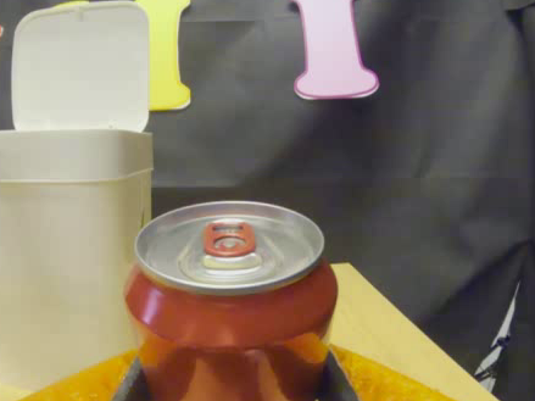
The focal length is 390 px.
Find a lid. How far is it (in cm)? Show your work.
Position in the image: (221, 249)
Opposite edges: (134, 248), (322, 248)
Size in the image = 322 - 134 = 188 px
True size ~ 5.4 cm
Distance = focal length * true size / size in the image = 390 * 5.4 / 188 = 11.2 cm
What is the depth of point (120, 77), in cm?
45.8
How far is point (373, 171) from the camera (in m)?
0.734
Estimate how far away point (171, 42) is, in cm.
75.6
